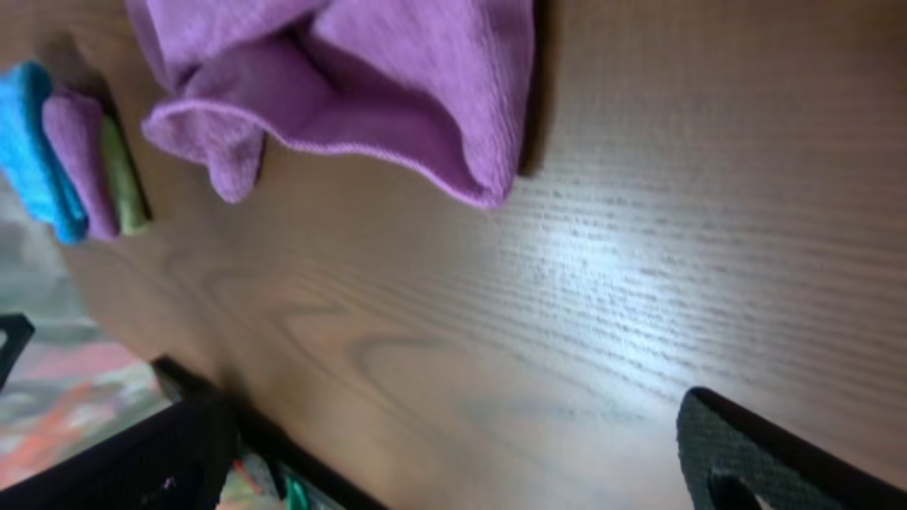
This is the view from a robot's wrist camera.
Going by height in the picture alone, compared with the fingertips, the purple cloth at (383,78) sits higher.
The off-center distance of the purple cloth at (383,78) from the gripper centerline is 3 cm left.
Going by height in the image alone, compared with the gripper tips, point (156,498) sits lower.
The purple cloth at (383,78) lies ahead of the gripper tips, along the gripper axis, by 15 cm.
